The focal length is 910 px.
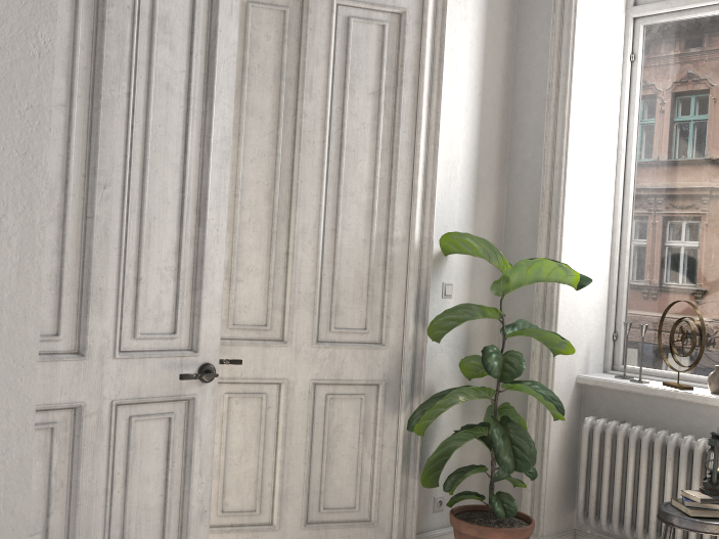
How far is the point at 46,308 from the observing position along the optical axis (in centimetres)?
312

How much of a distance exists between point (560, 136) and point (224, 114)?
187 centimetres

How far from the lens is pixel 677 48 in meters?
4.77

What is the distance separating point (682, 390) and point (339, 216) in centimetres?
184

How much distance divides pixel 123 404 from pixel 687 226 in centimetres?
296

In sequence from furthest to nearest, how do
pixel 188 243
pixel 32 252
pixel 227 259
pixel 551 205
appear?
pixel 551 205 > pixel 227 259 > pixel 188 243 > pixel 32 252

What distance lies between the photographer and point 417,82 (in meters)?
4.37

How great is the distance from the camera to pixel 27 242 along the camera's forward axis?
3018 millimetres

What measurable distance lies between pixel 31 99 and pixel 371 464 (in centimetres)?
235

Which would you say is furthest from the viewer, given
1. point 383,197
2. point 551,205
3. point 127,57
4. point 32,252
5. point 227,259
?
point 551,205

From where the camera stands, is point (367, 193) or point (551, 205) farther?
point (551, 205)

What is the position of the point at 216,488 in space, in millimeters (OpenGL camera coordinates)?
(-651, -993, -4089)

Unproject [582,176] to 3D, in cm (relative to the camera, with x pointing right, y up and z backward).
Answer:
(114, 48, -471)

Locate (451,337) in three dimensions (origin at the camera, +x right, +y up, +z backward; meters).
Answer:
(0.46, -0.34, -4.62)

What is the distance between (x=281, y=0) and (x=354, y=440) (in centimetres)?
208

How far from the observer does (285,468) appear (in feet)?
13.7

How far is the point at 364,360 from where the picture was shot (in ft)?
14.2

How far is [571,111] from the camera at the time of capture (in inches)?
182

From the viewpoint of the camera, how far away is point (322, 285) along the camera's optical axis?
425cm

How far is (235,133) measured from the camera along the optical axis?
160 inches

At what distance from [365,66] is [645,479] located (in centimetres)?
235

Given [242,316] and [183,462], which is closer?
[183,462]

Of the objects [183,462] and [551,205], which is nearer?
[183,462]
